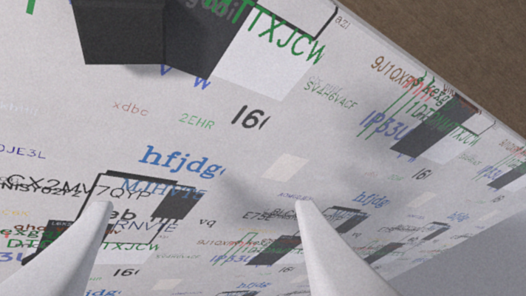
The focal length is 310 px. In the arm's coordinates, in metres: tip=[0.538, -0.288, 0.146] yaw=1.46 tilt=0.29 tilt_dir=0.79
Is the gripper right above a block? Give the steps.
Block: pixel (120, 23)
Going straight down, the gripper lands at: (182, 93)
Gap right in the picture ≈ -0.017 m
Gap up in the picture ≈ 0.046 m
Picture right, in the arm's axes = (cos(yaw), sin(yaw)) = (cos(1.46), sin(1.46)) = (0.111, 0.994)
Picture up, in the arm's axes = (-sin(yaw), cos(yaw)) = (-0.994, 0.111)
Move = gap right × picture right + gap up × picture up = -0.017 × (0.111, 0.994) + 0.046 × (-0.994, 0.111) = (-0.048, -0.012) m
New position = tip + move = (0.538, -0.288) + (-0.048, -0.012) = (0.490, -0.300) m
Distance to move = √((-0.048)² + (-0.012)²) = 0.049 m
Lined up (within 0.02 m)? 0.049 ≥ 0.02, so no
